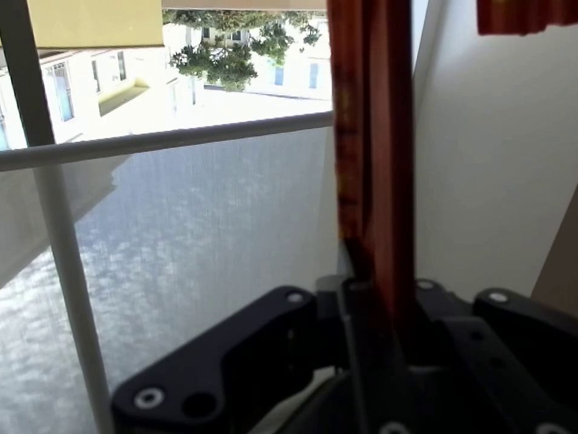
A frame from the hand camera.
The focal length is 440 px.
From this vantage point, how far off is the surface at (481, 375)? Answer in mm. 85 millimeters
How far is the surface at (564, 167) from me, looking through this camera? Answer in mm. 947 millimeters
Estimate the camera's range to the surface at (475, 124). Answer in mm. 1119 millimeters
Measure the straight-line distance from the surface at (208, 129) to the surface at (323, 198). Answer in mm. 424 millimeters
Work out how much farther the surface at (323, 198) lies from the camera than the surface at (264, 140) does. Answer in mm. 197 millimeters
Calculate the distance from the surface at (328, 125) to the surface at (475, 124). Answer in mm. 370 millimeters
Depth reading at the surface at (328, 125)? Answer in mm. 1159 millimeters
Need depth of the surface at (208, 129) from the camera. Answer in mm. 989 millimeters
